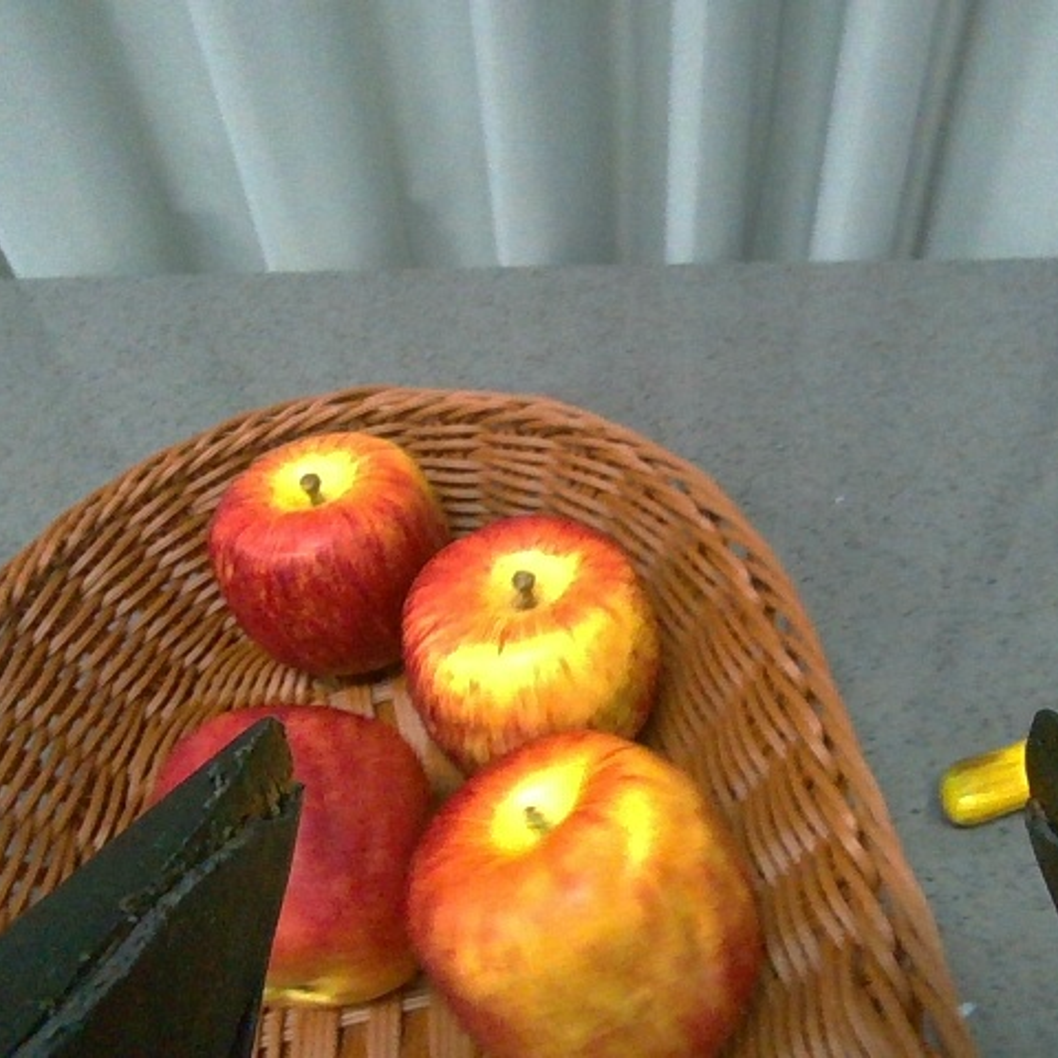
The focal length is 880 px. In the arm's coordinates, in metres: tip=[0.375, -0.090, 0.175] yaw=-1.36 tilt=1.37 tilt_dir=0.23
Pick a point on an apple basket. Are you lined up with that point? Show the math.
Apple basket: at (20, 743)
Going straight down, the gripper lands at: (630, 997)
Gap right in the picture ≈ -0.165 m
Gap up in the picture ≈ 0.082 m
Picture right, in the arm's axes = (cos(yaw), sin(yaw)) = (cos(-1.36), sin(-1.36)) = (0.209, -0.978)
Picture up, in the arm's axes = (-sin(yaw), cos(yaw)) = (0.978, 0.209)
Move = gap right × picture right + gap up × picture up = -0.165 × (0.209, -0.978) + 0.082 × (0.978, 0.209) = (0.046, 0.179) m
Target = tip + move = (0.375, -0.090) + (0.046, 0.179) = (0.421, 0.089) m
Length of the move = √(0.046² + 0.179²) = 0.185 m
Lined up (within 0.02 m)? 0.185 ≥ 0.02, so no
